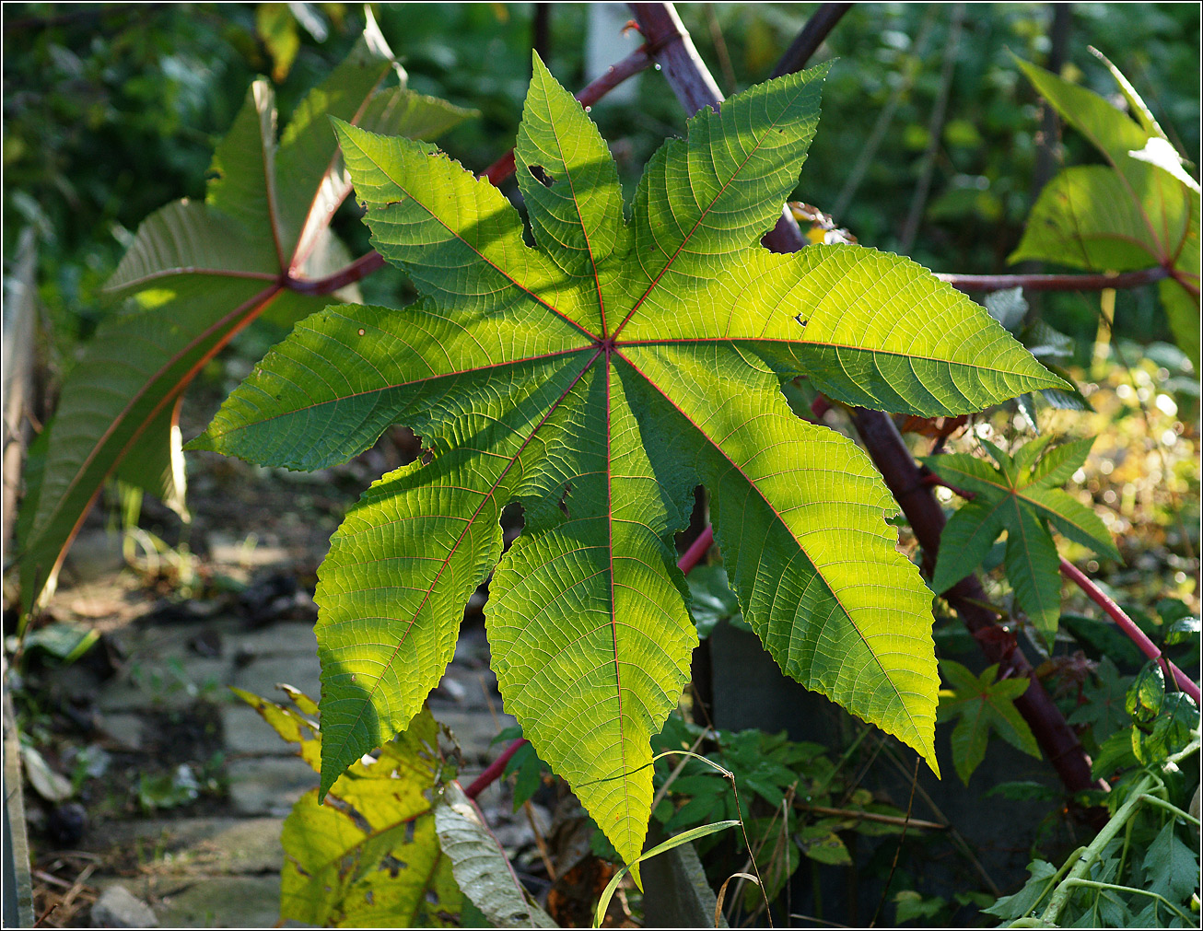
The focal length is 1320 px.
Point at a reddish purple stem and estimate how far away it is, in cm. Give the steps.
Position in the image: (1105, 606)
Endpoints: (932, 474), (1202, 700)
Apparent span = √((1202 - 932)² + (700 - 474)²) = 352 px
True span ≈ 17.0 cm
Distance = focal length × true span / apparent span = 1320 × 17.0 / 352 = 63.8 cm
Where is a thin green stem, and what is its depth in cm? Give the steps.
Position in the image: (1093, 852)
Endpoints: (1043, 922), (1150, 776)
Apparent span = √((1150 - 1043)² + (922 - 776)²) = 181 px
True span ≈ 7.7 cm
Distance = focal length × true span / apparent span = 1320 × 7.7 / 181 = 56.2 cm
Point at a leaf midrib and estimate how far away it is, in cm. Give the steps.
Position in the image: (459, 541)
Endpoints: (339, 753), (600, 349)
Apparent span = √((600 - 339)² + (753 - 349)²) = 481 px
True span ≈ 18.7 cm
Distance = focal length × true span / apparent span = 1320 × 18.7 / 481 = 51.3 cm
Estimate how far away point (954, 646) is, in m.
0.791
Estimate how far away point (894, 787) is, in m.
0.818
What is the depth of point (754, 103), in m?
0.511
